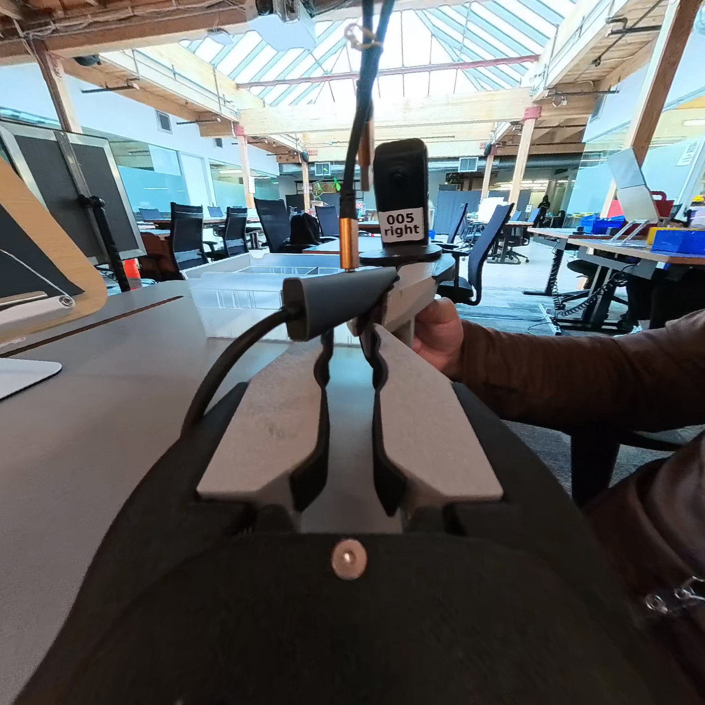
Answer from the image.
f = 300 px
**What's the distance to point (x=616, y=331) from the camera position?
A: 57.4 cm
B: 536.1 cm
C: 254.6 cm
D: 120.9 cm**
C: 254.6 cm

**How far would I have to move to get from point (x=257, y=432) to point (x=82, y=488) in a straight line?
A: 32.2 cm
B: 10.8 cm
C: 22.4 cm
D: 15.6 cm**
C: 22.4 cm

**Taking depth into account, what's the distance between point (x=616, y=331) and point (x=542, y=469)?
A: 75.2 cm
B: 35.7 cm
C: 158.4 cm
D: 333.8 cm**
D: 333.8 cm

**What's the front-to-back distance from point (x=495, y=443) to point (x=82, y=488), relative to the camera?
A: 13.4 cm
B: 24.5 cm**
A: 13.4 cm

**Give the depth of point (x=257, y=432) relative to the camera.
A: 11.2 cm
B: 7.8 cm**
B: 7.8 cm

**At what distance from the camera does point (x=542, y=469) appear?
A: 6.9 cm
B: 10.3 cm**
A: 6.9 cm

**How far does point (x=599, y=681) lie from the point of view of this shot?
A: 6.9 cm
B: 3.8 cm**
B: 3.8 cm

